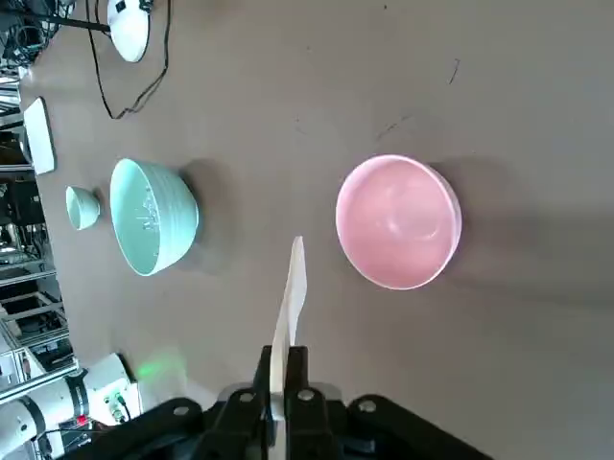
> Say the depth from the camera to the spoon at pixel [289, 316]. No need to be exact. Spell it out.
Seventeen centimetres
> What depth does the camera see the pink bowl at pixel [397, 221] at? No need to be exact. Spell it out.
Thirty-seven centimetres
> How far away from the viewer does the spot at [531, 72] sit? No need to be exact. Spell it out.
Twenty-eight centimetres
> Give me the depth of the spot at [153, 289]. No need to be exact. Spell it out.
Eighty-five centimetres
